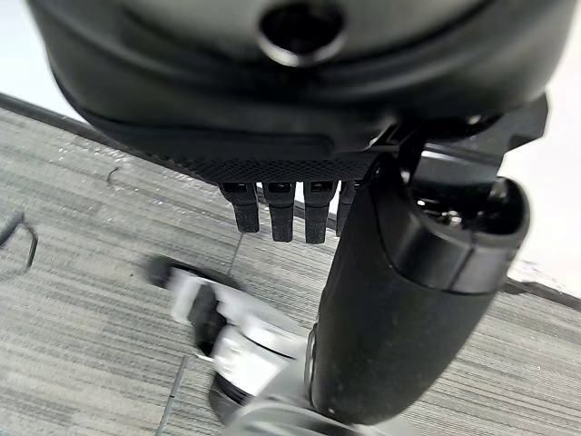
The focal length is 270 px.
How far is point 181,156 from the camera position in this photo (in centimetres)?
6.6

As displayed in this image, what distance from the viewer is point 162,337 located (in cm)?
50.5

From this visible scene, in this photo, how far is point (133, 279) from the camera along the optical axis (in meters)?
0.506

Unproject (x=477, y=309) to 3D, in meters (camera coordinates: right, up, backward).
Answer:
(0.041, -0.019, -0.065)

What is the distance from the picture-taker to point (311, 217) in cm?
15.0

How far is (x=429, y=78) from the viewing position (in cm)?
4.7

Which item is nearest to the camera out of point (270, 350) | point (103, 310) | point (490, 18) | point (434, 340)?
point (490, 18)

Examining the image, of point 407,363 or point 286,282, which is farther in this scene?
point 286,282

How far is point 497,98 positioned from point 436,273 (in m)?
0.036

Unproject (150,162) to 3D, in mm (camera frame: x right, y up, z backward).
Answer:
(-298, 129, -539)

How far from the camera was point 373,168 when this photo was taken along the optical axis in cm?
6.8

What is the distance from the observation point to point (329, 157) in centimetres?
6.4

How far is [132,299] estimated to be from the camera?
19.78 inches

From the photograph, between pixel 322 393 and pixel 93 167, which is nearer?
pixel 322 393

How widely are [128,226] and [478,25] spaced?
1.945 feet

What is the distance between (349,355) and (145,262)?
0.529 metres

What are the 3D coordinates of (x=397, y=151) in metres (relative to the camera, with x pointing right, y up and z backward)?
(0.022, 0.018, -0.064)

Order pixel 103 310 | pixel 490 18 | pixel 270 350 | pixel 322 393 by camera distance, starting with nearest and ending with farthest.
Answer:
pixel 490 18 < pixel 322 393 < pixel 270 350 < pixel 103 310

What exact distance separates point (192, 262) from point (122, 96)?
510mm

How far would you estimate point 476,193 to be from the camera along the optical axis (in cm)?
6.2

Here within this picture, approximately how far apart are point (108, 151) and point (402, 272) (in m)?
0.630

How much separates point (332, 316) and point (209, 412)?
21.93 inches
